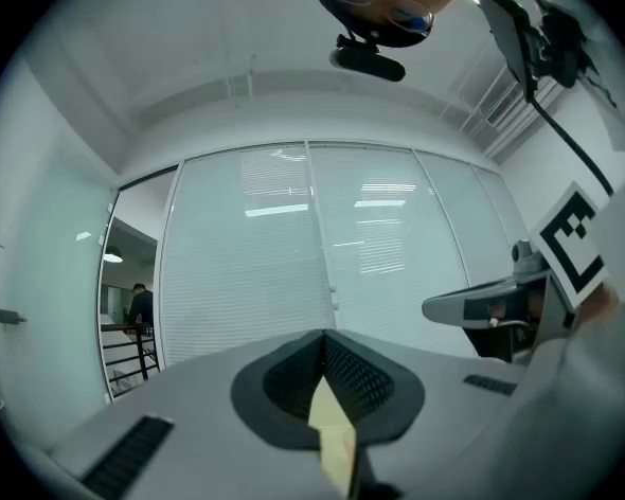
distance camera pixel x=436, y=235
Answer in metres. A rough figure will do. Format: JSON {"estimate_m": 0.92}
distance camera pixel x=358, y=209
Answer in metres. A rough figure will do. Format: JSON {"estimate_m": 0.93}
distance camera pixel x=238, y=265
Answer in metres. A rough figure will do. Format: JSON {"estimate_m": 0.79}
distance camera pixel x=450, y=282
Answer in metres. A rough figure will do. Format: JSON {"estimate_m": 0.84}
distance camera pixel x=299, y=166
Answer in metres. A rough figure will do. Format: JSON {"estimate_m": 0.97}
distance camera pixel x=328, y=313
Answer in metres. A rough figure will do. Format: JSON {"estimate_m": 0.77}
